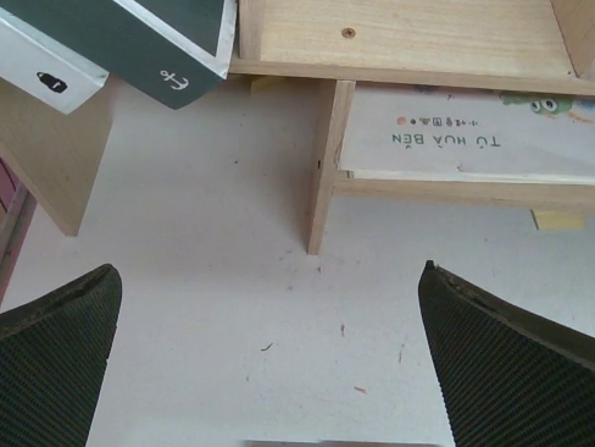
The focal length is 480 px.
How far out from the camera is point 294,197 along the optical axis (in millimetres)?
514

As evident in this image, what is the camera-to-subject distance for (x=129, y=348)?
431 millimetres

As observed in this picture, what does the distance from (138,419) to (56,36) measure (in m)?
0.324

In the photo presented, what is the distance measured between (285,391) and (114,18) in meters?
0.333

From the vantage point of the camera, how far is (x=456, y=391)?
12.1 centimetres

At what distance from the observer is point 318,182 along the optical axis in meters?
0.385

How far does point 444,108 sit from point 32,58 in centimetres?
30.7

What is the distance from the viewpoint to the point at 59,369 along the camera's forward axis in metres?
0.104

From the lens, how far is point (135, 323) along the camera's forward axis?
1.449 ft

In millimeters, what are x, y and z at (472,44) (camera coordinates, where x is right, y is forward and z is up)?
(100, 276, 102)

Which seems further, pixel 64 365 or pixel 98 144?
pixel 98 144

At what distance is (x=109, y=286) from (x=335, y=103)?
195 millimetres

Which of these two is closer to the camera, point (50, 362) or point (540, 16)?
point (50, 362)

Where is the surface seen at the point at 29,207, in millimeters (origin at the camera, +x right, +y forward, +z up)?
(-311, 539, 19)

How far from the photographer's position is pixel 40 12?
0.185 meters

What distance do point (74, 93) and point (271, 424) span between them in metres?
0.308

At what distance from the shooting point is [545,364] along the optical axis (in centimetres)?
8.3

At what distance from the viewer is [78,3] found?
0.597ft

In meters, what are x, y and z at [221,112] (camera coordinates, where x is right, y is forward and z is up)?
(-0.091, 0.563, 0.131)

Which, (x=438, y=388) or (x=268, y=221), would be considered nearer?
(x=438, y=388)

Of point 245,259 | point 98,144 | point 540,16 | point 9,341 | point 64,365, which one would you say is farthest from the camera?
point 98,144

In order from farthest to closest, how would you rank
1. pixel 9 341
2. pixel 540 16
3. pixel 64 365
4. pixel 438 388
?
pixel 438 388 > pixel 540 16 > pixel 64 365 > pixel 9 341

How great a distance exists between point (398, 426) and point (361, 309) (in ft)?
0.346
